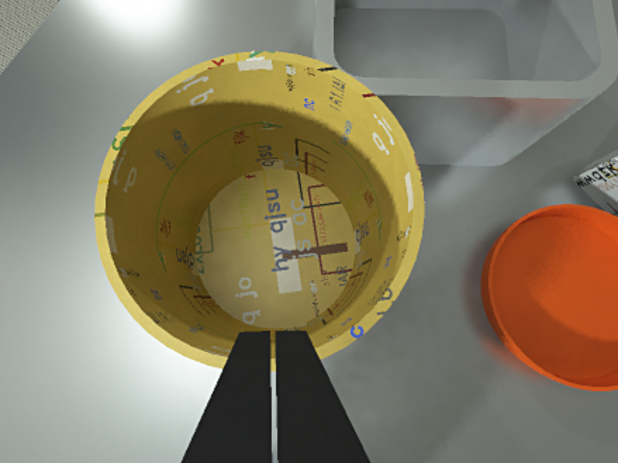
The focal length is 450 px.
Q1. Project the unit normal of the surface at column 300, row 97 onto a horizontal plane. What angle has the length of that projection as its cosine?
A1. Around 1°.

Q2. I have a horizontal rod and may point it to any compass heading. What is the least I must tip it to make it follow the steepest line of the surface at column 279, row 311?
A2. Around 0°.

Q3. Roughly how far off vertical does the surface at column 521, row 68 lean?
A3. Around 0°.

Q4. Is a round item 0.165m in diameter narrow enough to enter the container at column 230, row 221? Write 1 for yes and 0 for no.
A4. 0

